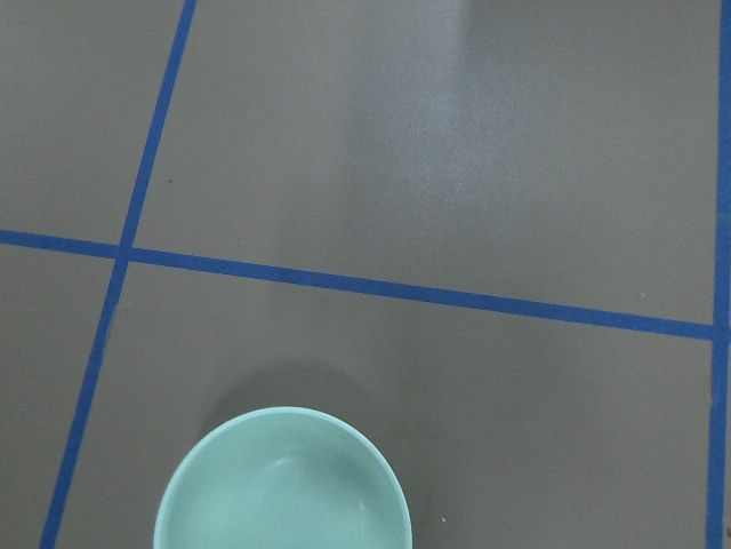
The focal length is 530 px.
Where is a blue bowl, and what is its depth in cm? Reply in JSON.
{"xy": [282, 477], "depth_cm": 32.9}
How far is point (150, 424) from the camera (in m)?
0.347
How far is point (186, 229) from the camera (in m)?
0.372
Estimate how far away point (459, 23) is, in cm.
39.1
